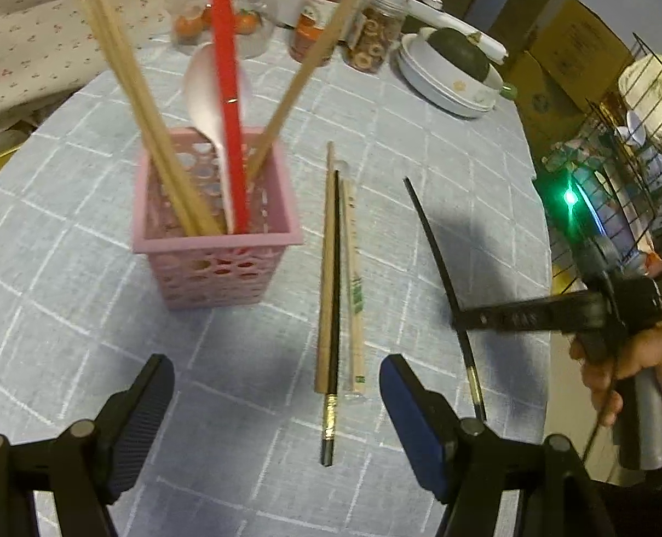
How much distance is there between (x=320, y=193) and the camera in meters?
0.293

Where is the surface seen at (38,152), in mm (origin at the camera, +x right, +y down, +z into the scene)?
(-268, -114, 212)

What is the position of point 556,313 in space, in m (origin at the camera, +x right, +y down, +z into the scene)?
(0.136, 0.025, 0.167)

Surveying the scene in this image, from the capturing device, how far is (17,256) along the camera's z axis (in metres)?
0.175

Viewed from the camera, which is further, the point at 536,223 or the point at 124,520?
the point at 536,223

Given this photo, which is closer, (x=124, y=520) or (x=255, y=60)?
(x=124, y=520)

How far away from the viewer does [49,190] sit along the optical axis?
0.204 metres

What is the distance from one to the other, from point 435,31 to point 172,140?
0.425 meters

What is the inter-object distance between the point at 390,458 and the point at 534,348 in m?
0.208

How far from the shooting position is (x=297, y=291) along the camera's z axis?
0.248 meters

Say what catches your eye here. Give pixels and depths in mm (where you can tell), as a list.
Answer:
- white dish [448, 76]: 381 mm
- red chopstick [230, 110]: 141 mm
- table stand jars [318, 11]: 310 mm
- pink perforated utensil holder [216, 252]
- brown wooden chopstick [327, 268]: 259 mm
- tablecloth [44, 285]: 178 mm

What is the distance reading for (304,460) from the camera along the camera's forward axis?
0.657ft

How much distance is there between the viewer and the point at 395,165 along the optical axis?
0.345 m

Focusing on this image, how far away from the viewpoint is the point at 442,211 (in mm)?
341

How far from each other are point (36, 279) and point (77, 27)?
459mm

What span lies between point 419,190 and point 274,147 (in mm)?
212

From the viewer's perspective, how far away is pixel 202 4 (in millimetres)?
275
